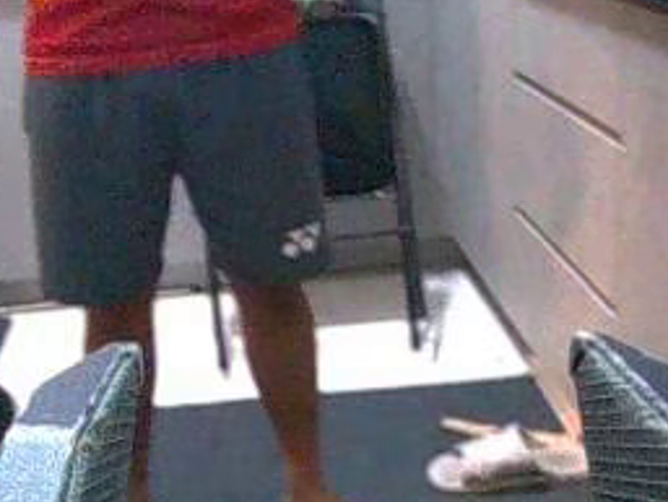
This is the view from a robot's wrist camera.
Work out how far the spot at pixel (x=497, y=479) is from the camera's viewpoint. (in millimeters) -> roughly 1601 mm
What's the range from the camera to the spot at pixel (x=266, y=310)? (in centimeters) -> roughly 139.8 cm
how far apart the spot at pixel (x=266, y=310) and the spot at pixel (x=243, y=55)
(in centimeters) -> roughly 34.3 cm
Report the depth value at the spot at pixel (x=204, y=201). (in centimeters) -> roughly 131.5 cm
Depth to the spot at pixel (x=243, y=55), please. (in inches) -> roughly 49.2 in
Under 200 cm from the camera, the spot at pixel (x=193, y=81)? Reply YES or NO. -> YES
